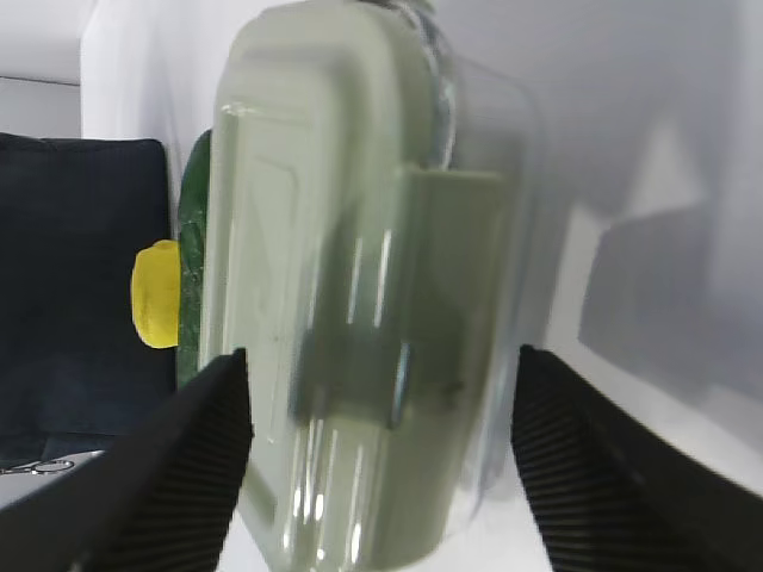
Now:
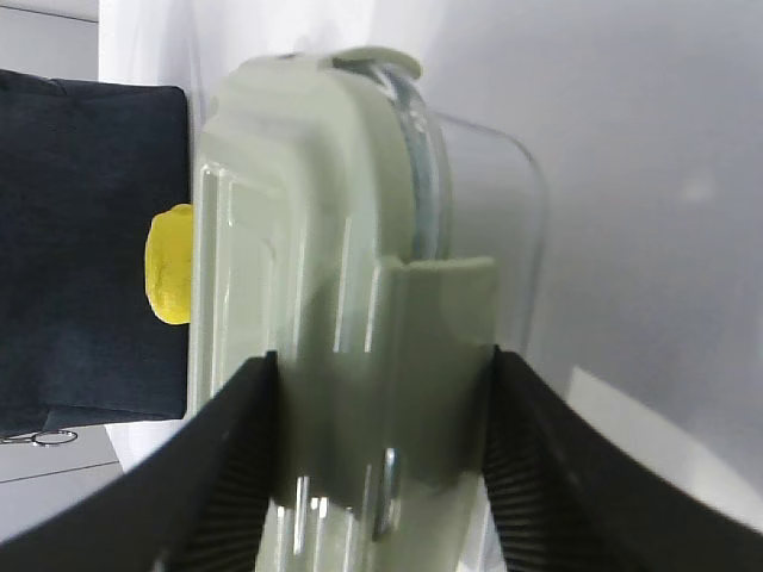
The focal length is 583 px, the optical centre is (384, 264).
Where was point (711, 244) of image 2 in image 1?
[521, 220]
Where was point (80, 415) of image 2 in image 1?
[76, 441]
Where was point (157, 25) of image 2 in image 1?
[136, 86]
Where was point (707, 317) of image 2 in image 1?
[524, 271]
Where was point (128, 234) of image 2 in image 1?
[114, 271]
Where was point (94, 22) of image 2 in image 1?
[77, 85]
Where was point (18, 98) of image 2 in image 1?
[12, 156]
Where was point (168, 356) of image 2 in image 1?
[156, 382]
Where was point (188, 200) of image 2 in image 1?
[169, 239]
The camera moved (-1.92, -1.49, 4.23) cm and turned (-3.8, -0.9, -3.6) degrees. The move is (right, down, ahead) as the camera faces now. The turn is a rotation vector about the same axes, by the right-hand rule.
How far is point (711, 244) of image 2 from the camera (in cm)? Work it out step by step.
Same point in image 1: (521, 220)
Lens distortion: small
Corrected for the turn = (521, 220) rotated by (3.8, 0.9, 3.6) degrees = (535, 190)
Disparity in x = 535 - 711 = -176 px
Pixels from centre = 535 - 384 = 151 px
Depth = (focal length * move right - pixels from centre * move ahead) / disparity = (583 * (-1.92) - 151 * 4.23) / (-176) = (-1119.36 - 638.73) / (-176) = -1758.09 / (-176) = 10.0 cm
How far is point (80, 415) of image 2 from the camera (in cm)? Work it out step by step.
Same point in image 1: (76, 441)
Lens distortion: small
Corrected for the turn = (76, 441) rotated by (3.8, 0.9, 3.6) degrees = (84, 380)
Disparity in y = 380 - 415 = -35 px
Pixels from centre = 380 - 264 = 116 px
Depth = (focal length * move down - pixels from centre * move ahead) / disparity = (583 * (-1.49) - 116 * 4.23) / (-35) = (-868.67 - 490.68) / (-35) = -1359.35 / (-35) = 38.8 cm
